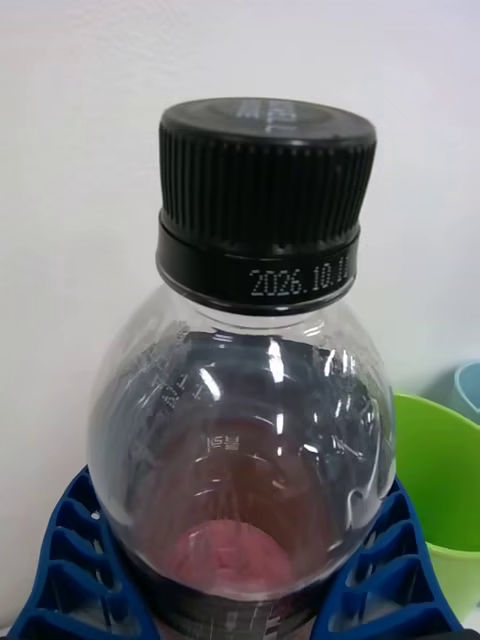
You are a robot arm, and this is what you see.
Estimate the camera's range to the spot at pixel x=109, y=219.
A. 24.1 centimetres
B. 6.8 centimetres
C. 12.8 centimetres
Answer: A. 24.1 centimetres
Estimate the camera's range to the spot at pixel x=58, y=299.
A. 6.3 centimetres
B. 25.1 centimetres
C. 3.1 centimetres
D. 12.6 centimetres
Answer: B. 25.1 centimetres
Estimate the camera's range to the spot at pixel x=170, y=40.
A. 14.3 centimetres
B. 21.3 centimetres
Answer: B. 21.3 centimetres
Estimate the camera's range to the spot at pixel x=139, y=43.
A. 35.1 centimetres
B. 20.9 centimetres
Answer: B. 20.9 centimetres
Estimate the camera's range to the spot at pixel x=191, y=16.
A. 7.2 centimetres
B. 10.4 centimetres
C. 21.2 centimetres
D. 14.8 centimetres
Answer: C. 21.2 centimetres
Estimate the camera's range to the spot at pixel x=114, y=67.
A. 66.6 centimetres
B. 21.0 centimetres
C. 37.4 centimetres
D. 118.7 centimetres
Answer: B. 21.0 centimetres
